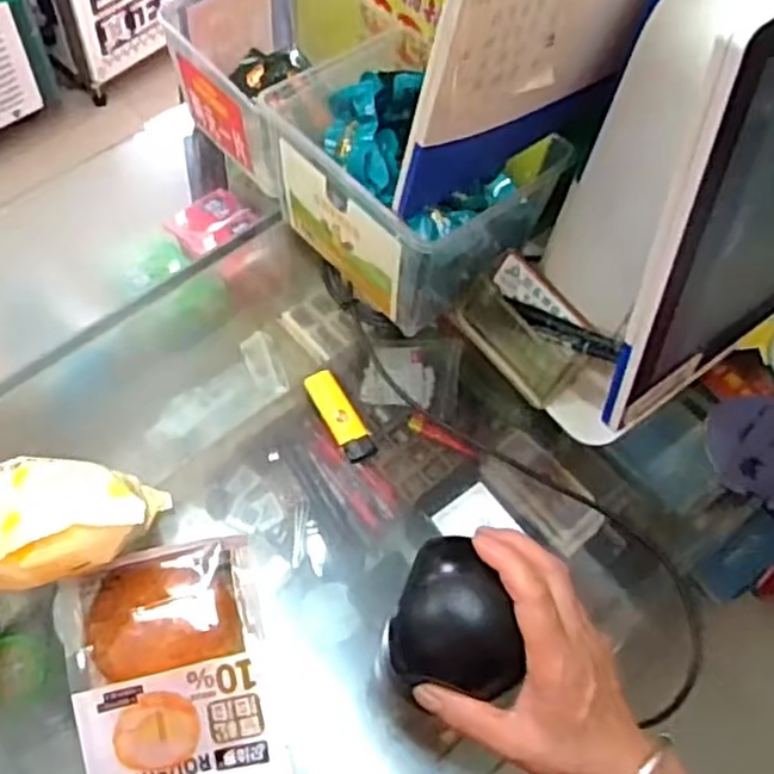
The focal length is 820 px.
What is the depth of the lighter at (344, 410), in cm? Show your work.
Edges: (313, 373), (366, 460)
Physical size: about 7.8 cm
Size in pixels = sqrt((366 - 313)^2 + (460 - 373)^2) = 102 px
Depth = focal length * physical size / size in pixels = 820 * 7.8 / 102 = 62.7 cm
